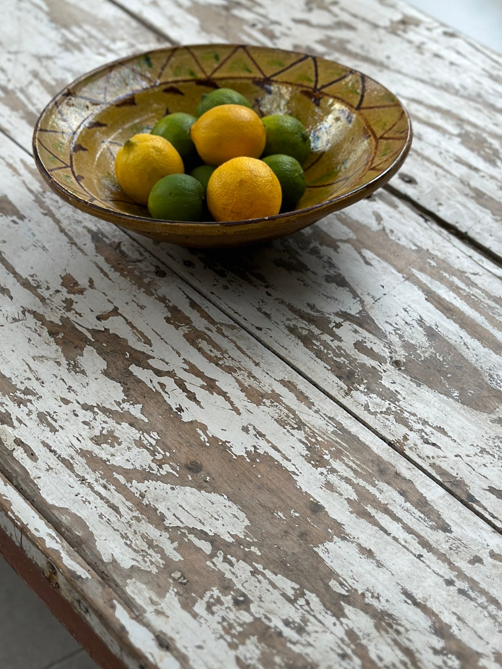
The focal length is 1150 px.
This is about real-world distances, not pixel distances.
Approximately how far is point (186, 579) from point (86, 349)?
25cm

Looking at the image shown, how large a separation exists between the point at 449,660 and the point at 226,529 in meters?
0.17

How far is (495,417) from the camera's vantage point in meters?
0.87

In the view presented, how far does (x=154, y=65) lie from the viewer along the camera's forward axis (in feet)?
3.73

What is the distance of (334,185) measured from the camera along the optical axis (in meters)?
1.01

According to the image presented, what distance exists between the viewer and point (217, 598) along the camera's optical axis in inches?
29.4

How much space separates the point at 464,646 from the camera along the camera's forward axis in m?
0.72

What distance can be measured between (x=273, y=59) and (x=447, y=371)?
0.39m

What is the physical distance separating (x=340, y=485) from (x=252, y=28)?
2.28 feet

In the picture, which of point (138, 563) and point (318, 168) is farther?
point (318, 168)

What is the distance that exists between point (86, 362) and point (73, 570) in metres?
0.21

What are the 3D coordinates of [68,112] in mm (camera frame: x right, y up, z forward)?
(-170, 208, 1072)

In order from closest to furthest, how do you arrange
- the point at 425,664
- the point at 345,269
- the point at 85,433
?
1. the point at 425,664
2. the point at 85,433
3. the point at 345,269

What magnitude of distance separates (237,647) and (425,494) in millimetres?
185

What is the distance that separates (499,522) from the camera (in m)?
0.80

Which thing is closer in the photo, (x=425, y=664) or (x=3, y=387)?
(x=425, y=664)

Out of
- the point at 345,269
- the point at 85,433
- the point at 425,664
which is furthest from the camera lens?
the point at 345,269

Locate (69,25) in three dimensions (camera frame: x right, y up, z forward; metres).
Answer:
(-0.21, 0.36, 1.34)

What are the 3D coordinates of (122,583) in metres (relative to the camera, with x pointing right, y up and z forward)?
(-0.08, -0.16, 0.75)

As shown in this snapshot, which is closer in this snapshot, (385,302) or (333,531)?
(333,531)

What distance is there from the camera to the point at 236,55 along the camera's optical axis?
1.14m

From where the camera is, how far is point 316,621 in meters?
0.73

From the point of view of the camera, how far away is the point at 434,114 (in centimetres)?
122
